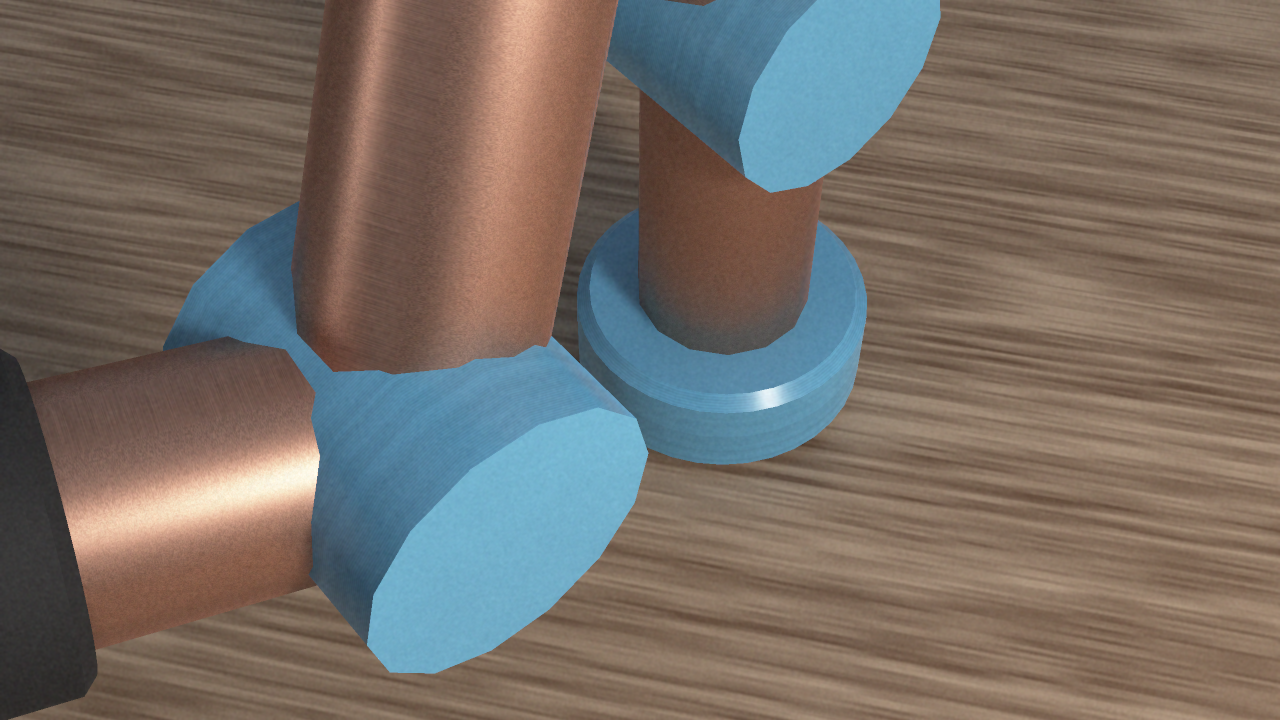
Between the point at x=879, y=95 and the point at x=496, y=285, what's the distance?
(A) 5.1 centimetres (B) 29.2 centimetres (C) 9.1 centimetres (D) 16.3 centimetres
(D)
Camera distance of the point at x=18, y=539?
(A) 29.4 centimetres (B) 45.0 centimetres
(A)
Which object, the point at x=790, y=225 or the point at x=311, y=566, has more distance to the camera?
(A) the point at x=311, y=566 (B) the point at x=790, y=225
(B)
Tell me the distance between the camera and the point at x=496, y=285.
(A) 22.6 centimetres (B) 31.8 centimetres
(B)
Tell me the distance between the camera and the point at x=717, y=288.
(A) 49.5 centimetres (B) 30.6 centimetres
(A)
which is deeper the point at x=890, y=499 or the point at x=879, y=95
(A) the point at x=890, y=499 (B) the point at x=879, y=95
(A)
